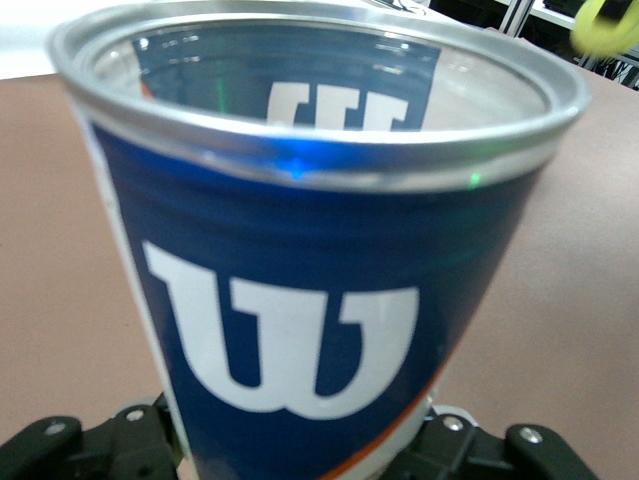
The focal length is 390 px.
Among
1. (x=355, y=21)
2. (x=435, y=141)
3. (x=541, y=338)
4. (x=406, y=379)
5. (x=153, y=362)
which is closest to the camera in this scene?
(x=435, y=141)

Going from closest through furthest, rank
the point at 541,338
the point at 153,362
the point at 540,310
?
the point at 153,362 < the point at 541,338 < the point at 540,310

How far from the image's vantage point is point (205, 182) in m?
0.061

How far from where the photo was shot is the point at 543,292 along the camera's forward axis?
0.332 metres

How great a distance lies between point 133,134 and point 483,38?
0.396 feet

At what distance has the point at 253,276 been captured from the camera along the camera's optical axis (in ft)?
0.222

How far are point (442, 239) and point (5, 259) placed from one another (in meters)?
0.306

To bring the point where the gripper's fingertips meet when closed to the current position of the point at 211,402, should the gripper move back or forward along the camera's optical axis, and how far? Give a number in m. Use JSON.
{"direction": "back", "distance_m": 0.076}

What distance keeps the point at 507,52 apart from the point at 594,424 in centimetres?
24.9

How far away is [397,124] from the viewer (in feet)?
0.452

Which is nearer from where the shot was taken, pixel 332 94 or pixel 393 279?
pixel 393 279

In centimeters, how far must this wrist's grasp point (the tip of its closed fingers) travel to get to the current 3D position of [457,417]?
7.3

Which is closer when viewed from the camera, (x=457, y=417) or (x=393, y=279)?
(x=393, y=279)

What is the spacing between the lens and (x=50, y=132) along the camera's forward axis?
0.376 m

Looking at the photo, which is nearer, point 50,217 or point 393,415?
point 393,415

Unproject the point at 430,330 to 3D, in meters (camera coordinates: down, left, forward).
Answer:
(0.021, -0.026, 0.094)

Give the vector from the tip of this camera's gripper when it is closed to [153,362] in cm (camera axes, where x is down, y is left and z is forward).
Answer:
(0.9, 9.1, 6.7)

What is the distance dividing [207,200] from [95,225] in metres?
0.287

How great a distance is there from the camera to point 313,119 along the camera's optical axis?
0.142 meters

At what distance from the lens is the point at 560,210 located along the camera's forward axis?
1.417ft

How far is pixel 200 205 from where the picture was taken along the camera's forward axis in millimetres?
63

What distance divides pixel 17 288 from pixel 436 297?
278 millimetres

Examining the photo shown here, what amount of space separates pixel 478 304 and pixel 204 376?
3.01 inches

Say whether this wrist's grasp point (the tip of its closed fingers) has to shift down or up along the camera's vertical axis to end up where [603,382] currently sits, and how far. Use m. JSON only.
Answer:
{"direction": "down", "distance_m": 0.037}

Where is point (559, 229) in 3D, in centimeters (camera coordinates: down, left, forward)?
(-1.6, -24.9, 40.4)

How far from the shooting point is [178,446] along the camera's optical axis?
0.408 feet

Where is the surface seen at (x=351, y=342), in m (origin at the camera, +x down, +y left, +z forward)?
(0.019, -0.006, 0.076)
